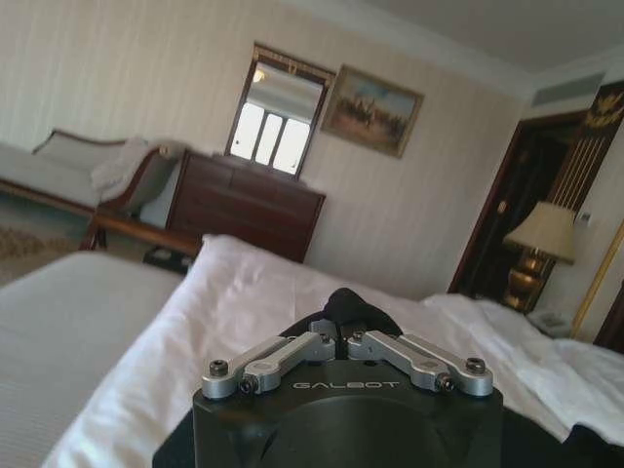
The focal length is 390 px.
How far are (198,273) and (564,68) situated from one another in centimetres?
338.4

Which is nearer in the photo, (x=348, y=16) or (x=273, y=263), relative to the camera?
(x=273, y=263)

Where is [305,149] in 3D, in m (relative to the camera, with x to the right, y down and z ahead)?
(-0.062, -0.792, 3.431)

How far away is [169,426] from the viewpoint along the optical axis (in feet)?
1.842

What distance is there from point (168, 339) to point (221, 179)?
2.347 metres

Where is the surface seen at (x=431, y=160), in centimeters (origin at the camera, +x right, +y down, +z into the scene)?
(111.1, -73.0, 358.8)

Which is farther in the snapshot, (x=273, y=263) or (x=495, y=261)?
(x=495, y=261)

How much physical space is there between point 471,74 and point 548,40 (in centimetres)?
70.1

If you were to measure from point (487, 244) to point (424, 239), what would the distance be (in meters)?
0.589

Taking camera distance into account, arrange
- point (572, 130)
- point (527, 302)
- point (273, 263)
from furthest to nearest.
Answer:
point (572, 130)
point (527, 302)
point (273, 263)

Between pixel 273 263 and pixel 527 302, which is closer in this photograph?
pixel 273 263

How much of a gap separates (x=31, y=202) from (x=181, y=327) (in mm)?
3099

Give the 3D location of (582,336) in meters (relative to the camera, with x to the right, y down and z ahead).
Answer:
(1.570, 0.573, 2.213)

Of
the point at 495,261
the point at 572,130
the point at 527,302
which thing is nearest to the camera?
the point at 527,302

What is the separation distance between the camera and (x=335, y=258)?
3697 mm

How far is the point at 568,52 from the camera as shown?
288.7 centimetres

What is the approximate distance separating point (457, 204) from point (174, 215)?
258.0 cm

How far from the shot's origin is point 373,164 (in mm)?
3551

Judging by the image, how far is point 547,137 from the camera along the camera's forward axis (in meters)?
3.326

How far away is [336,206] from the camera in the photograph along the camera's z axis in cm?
359.9

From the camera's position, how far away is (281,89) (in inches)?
130.31

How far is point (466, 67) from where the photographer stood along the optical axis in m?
3.444

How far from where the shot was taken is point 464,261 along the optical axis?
3.690 meters
